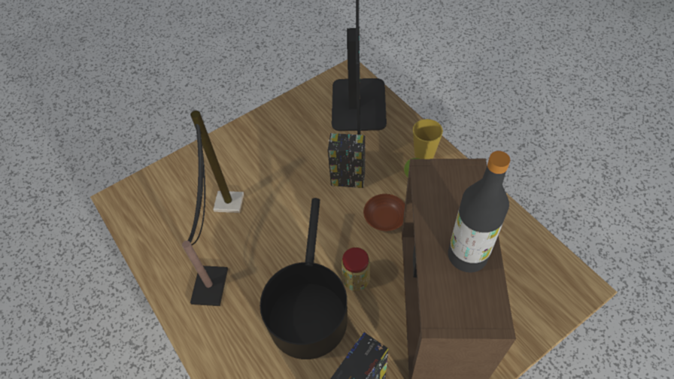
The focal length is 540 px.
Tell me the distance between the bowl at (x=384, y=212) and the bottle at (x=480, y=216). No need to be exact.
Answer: That's roughly 0.6 metres.
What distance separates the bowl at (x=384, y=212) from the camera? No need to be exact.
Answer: Close to 1.5 metres.
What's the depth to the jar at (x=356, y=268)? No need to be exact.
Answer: Depth: 1.3 metres.
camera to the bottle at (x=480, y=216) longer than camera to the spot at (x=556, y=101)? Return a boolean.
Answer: false
